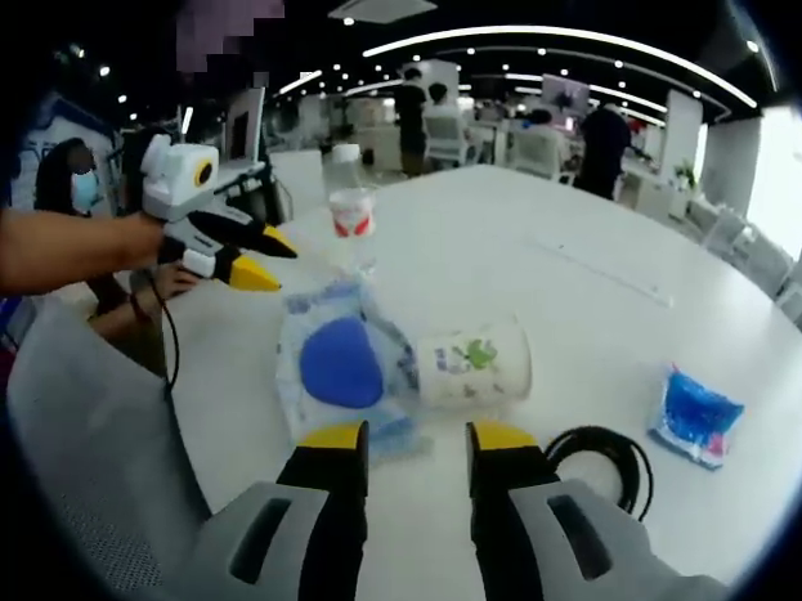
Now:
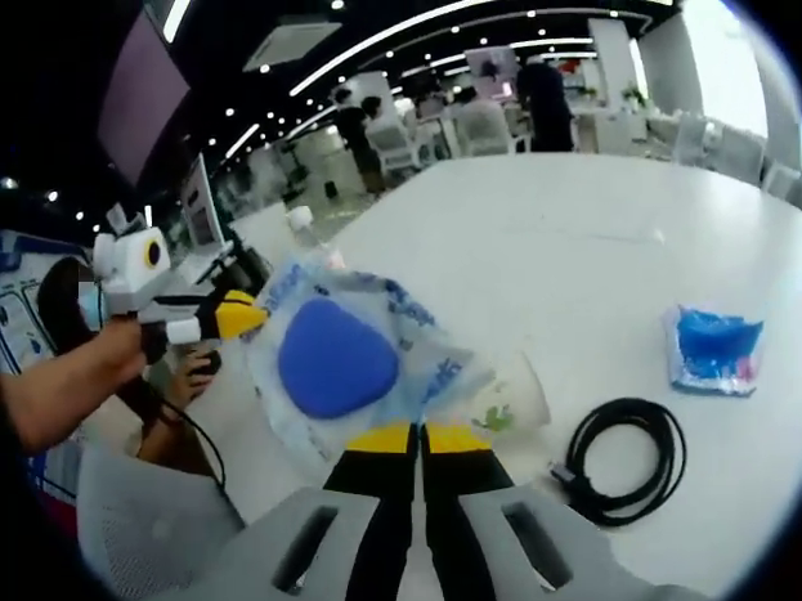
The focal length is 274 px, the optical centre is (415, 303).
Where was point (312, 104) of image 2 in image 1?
[379, 71]
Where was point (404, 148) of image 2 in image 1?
[454, 142]
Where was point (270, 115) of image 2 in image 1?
[337, 67]
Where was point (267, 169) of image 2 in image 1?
[314, 117]
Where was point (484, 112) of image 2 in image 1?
[545, 137]
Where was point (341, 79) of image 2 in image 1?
[416, 58]
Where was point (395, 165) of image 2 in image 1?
[438, 155]
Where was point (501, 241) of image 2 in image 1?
[523, 250]
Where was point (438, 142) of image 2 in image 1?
[486, 149]
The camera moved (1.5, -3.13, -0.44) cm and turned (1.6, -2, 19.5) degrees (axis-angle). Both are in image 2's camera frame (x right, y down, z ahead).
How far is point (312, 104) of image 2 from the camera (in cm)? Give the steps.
Match in image 1: (379, 71)
Lens distortion: too large to triangulate
Estimated depth ≈ 390.5 cm
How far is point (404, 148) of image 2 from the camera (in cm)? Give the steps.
Match in image 1: (454, 142)
Lens distortion: too large to triangulate
Estimated depth ≈ 251.6 cm
